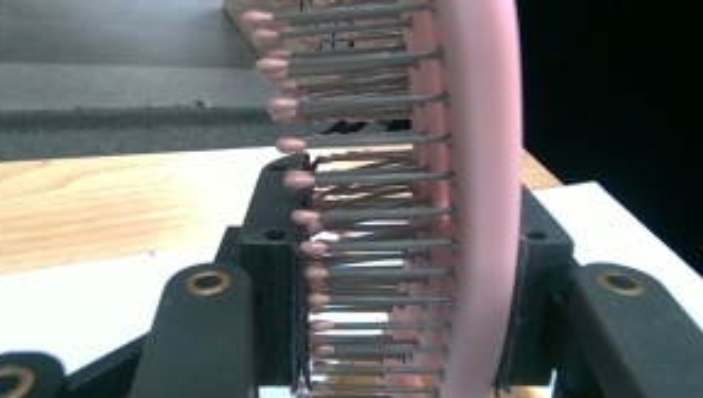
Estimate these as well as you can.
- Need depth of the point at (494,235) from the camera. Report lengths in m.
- Approximately 0.075m.
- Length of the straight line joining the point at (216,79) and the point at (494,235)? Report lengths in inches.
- Approximately 63.6in.
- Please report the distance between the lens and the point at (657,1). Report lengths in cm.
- Approximately 114.1cm.
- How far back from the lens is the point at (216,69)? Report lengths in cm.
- Approximately 162.3cm.
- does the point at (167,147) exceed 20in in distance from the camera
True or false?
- True.
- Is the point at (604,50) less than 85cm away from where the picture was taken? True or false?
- False.
